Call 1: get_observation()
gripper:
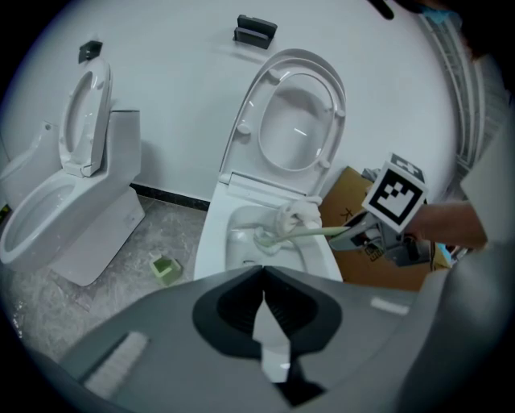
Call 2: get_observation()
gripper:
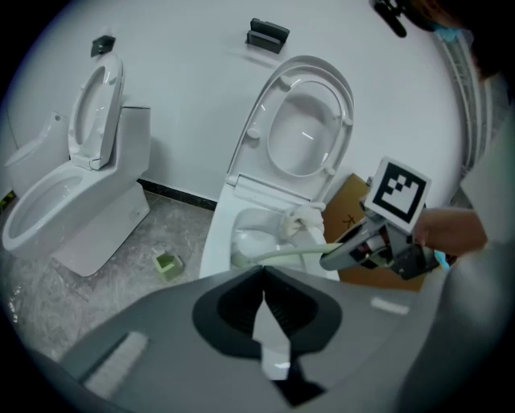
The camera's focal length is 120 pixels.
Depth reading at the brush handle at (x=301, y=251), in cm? Close to 22.1 cm.
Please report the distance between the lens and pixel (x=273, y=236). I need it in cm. Close to 47.6 cm.
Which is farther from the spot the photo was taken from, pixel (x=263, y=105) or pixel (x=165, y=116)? Farther: pixel (x=165, y=116)
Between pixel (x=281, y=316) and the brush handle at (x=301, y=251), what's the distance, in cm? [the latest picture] Around 15.6 cm.
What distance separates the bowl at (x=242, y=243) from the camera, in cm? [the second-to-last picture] That's 43.6 cm.
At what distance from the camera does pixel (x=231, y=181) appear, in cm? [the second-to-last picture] It's about 37.5 cm away.
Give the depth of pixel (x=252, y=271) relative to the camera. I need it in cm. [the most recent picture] Around 9.2 cm.
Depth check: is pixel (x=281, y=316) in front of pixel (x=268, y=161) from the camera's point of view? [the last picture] Yes.
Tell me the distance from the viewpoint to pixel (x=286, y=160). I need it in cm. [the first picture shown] Around 43.4 cm.
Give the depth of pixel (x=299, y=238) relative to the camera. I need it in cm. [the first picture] I'd estimate 40.2 cm.
